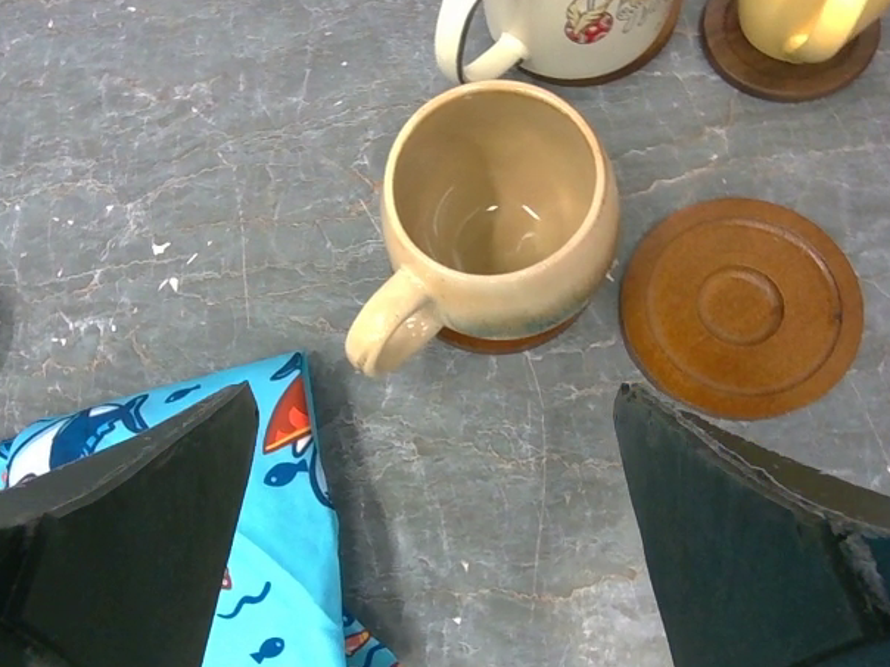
The horizontal direction the beige cup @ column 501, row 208 must move in the image to reach the blue fish-print cloth @ column 285, row 630 is left.
To place the beige cup at the ringed brown coaster @ column 740, row 284, the robot would have to move it horizontally to the right in the image.
In image terms, the vertical direction the beige cup must move to reach the blue fish-print cloth @ column 285, row 630 is down.
Toward the ringed brown coaster @ column 740, row 284, the blue fish-print cloth @ column 285, row 630 must move in the image in this vertical direction: up.
